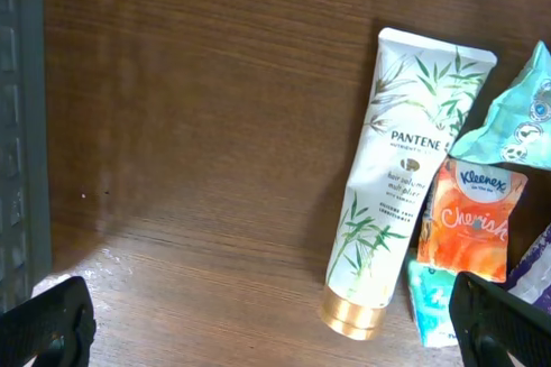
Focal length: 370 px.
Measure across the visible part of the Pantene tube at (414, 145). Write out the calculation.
Actual span ≈ 21.4 cm
Opposite edges: (369, 338), (439, 40)
Apparent span = √((439 − 369)² + (338 − 40)²) = 306 px
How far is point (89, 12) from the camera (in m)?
0.274
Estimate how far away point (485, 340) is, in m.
0.080
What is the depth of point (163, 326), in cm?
33.7
